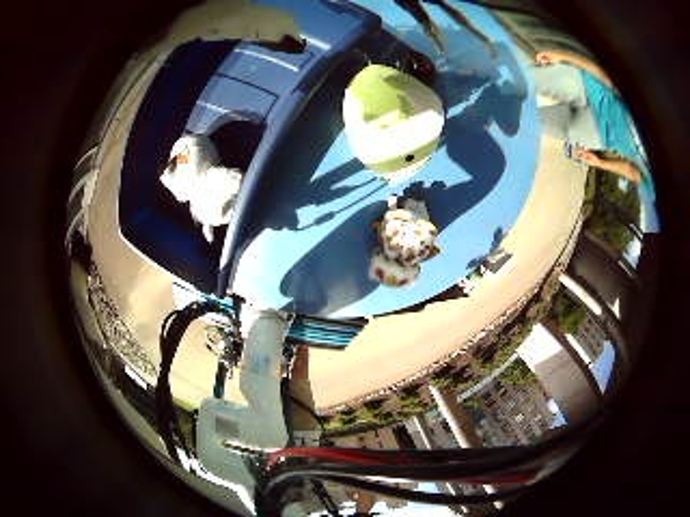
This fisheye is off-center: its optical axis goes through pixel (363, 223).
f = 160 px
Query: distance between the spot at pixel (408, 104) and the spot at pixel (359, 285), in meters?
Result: 0.324
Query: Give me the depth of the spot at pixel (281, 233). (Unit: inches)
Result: 9.9
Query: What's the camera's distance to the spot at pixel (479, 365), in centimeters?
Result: 326.7
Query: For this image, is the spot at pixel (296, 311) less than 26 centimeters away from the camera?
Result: No.
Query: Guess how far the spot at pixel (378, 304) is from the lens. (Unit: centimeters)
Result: 39.3
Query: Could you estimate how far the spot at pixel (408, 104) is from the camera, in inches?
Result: 4.8
